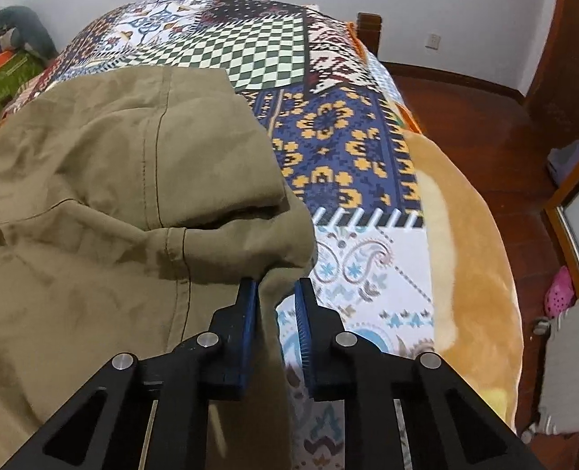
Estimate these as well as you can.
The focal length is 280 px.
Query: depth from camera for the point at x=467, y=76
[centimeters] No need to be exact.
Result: around 127 cm
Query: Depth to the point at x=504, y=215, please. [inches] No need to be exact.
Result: around 34 in
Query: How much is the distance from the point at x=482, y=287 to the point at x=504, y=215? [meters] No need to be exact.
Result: around 1.04 m
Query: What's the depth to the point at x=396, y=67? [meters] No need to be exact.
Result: around 1.27 m
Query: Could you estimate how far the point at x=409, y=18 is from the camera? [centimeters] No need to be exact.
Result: around 100 cm
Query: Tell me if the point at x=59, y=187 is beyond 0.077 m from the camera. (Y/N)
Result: Y
